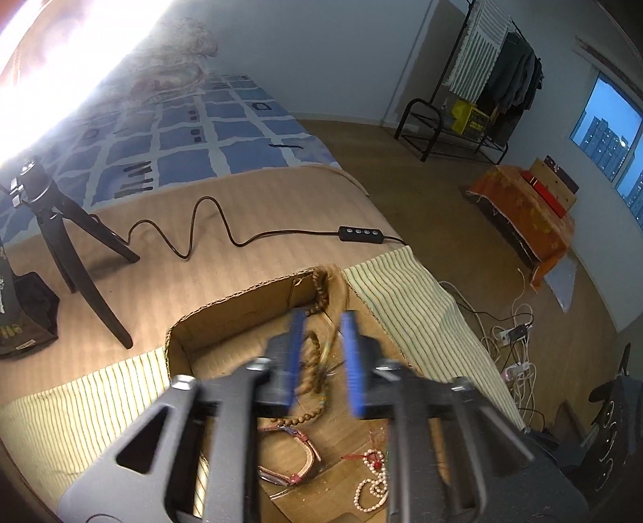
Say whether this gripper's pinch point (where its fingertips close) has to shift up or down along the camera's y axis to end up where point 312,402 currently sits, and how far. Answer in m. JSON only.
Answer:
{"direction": "down", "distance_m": 0.101}

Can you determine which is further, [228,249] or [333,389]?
[228,249]

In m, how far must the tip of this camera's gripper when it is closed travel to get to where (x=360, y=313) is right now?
0.097

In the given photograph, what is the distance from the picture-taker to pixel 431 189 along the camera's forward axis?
1.255m

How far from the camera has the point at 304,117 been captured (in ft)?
4.842

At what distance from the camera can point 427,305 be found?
0.997 feet

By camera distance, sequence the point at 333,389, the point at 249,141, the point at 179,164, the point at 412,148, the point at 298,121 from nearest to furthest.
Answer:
the point at 333,389 → the point at 179,164 → the point at 249,141 → the point at 298,121 → the point at 412,148

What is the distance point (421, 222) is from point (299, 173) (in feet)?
2.439

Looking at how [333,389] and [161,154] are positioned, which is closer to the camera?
[333,389]

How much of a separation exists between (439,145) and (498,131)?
0.640 metres

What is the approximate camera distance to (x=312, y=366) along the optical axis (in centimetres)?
21.4

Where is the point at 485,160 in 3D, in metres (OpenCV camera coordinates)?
(1.867, -1.067, 2.232)

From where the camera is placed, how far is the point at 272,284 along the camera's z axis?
0.681 ft

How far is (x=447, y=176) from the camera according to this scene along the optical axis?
146.8 centimetres

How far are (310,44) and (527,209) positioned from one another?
1.549 m

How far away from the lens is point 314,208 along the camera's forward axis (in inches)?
15.19

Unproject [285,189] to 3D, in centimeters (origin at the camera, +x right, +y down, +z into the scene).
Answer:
(-6.0, -10.8, 40.1)

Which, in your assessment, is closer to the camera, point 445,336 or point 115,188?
point 445,336

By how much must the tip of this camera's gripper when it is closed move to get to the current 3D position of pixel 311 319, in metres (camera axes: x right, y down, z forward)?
(-0.011, 0.034, 0.123)

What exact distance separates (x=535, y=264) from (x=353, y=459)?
1.507 m

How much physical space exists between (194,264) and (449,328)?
338 millimetres

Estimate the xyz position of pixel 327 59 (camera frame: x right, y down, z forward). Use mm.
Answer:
(35, -1195, 1183)

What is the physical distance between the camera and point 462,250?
96.5 centimetres

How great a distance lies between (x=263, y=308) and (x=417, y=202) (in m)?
1.079

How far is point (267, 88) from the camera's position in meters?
1.196

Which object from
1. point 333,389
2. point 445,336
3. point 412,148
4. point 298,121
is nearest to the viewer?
point 333,389

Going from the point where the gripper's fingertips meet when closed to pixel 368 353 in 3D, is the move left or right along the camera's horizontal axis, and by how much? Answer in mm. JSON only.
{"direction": "right", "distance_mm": 18}
